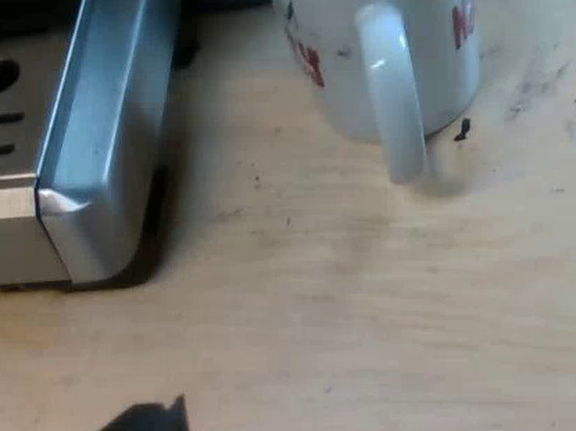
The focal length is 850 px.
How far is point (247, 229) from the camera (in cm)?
37.0
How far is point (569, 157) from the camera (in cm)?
36.7
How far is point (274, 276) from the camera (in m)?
0.36
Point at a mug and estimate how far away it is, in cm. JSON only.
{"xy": [371, 14], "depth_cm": 30.8}
